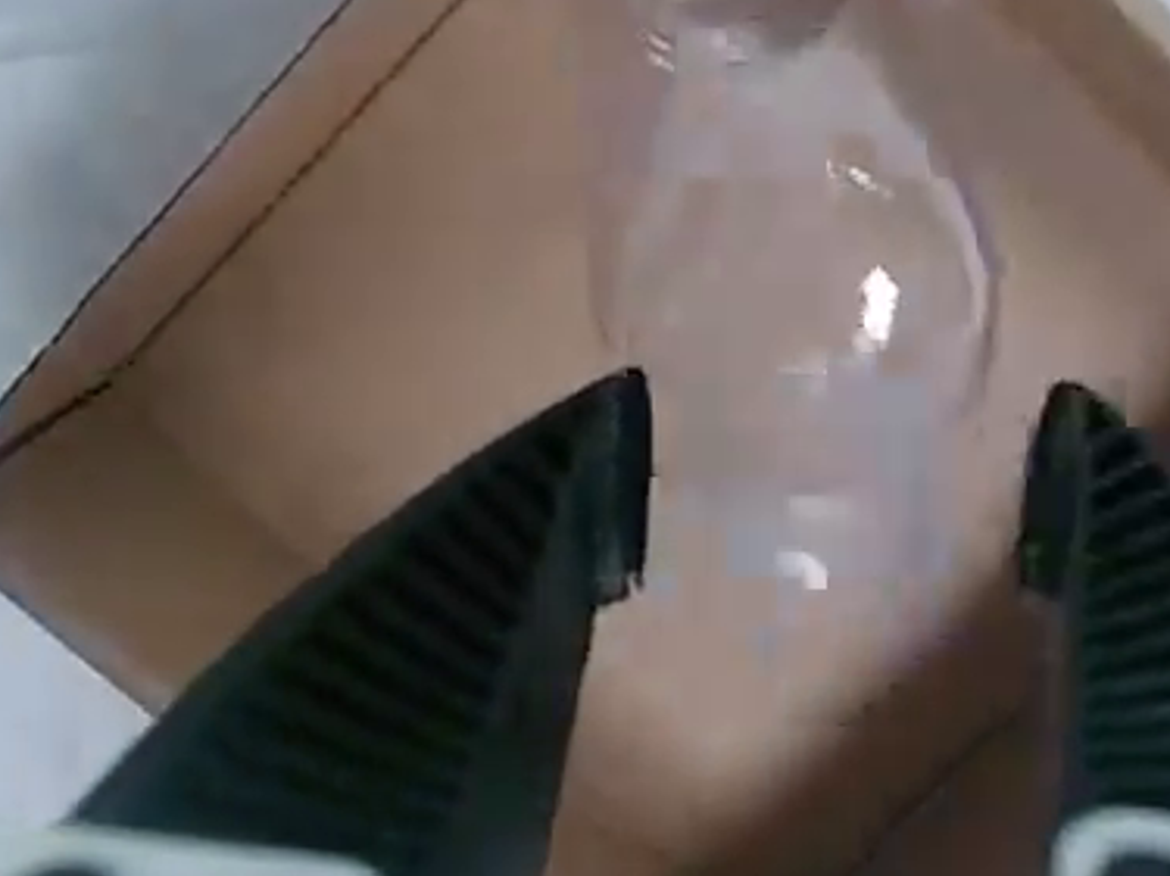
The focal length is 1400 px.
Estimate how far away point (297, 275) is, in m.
0.226
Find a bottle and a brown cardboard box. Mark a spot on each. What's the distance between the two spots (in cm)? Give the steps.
Bottle: pixel (794, 263), depth ≈ 22.9 cm
Brown cardboard box: pixel (357, 300), depth ≈ 22.7 cm
Offset in the image plane ≈ 7.1 cm
Depth offset = 22.9 - 22.7 = 0.2 cm
Total distance = √(offset in the image plane² + depth offset²) = √(7.1² + 0.2²) = 7.1 cm
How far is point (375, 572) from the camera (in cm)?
10.5
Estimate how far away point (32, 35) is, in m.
0.218
